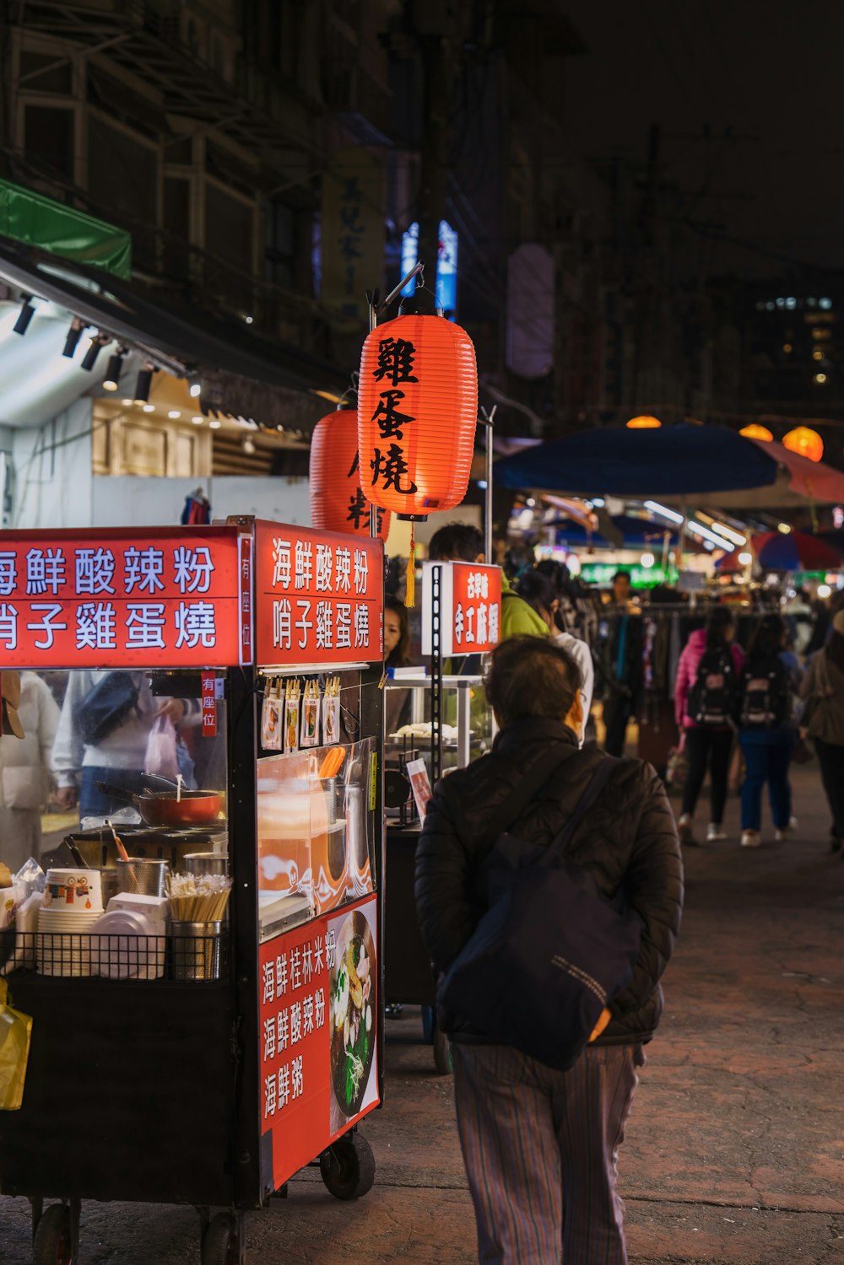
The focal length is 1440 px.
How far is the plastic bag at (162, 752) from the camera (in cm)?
597.7
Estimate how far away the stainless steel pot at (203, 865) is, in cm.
455.5
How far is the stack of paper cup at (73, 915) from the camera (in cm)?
444.1
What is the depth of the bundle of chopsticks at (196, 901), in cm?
433.6
